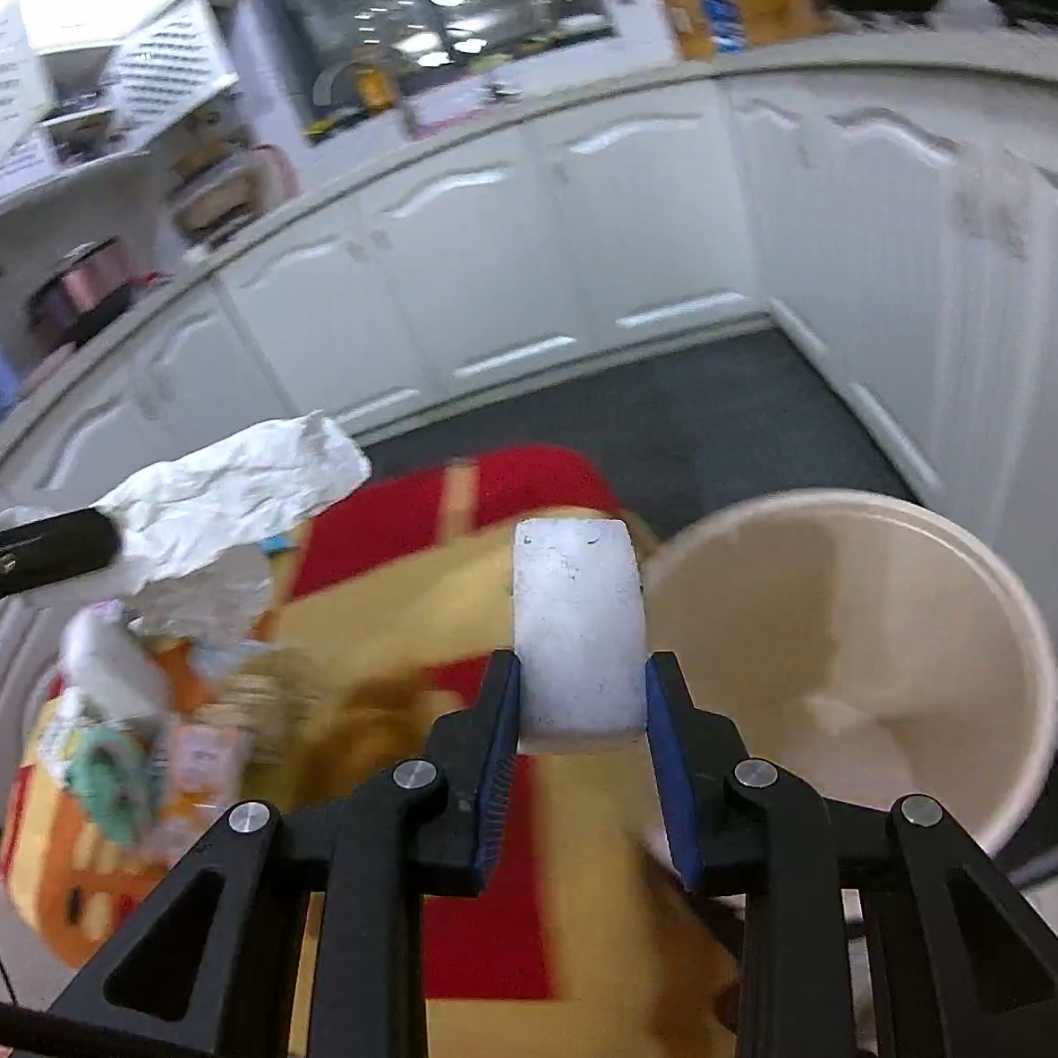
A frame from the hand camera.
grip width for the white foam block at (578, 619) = 2.9 centimeters
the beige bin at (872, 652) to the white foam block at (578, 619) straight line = 37.9 centimeters
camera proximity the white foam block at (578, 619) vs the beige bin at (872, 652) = the white foam block
